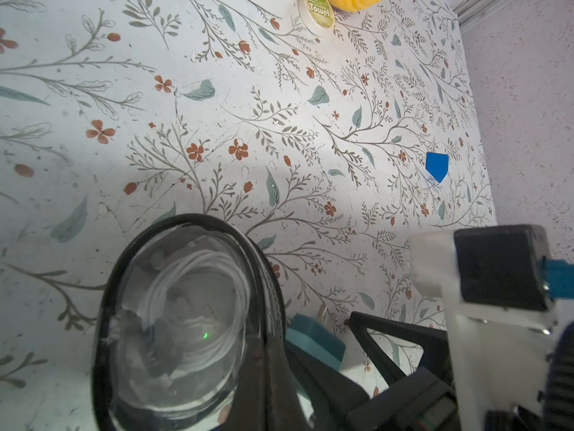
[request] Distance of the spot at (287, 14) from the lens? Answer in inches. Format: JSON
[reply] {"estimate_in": 9.7}
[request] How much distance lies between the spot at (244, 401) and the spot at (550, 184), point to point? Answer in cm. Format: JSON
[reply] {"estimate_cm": 67.2}
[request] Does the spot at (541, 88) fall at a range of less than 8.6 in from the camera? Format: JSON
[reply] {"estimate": false}
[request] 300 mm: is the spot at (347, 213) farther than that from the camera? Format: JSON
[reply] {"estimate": false}
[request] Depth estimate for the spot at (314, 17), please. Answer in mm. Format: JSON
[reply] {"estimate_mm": 255}
